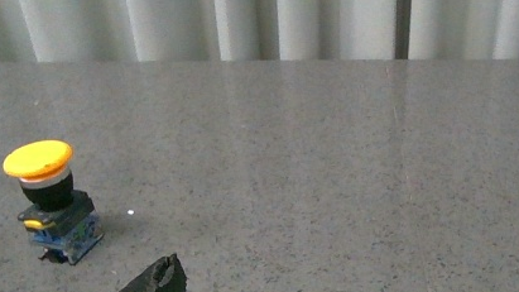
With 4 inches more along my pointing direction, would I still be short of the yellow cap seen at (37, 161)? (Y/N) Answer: Y
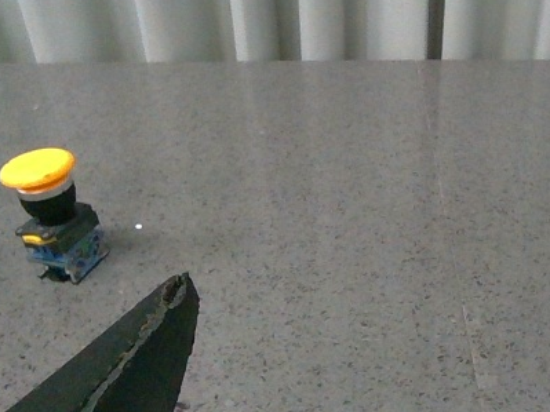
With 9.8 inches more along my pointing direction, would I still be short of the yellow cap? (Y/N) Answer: N
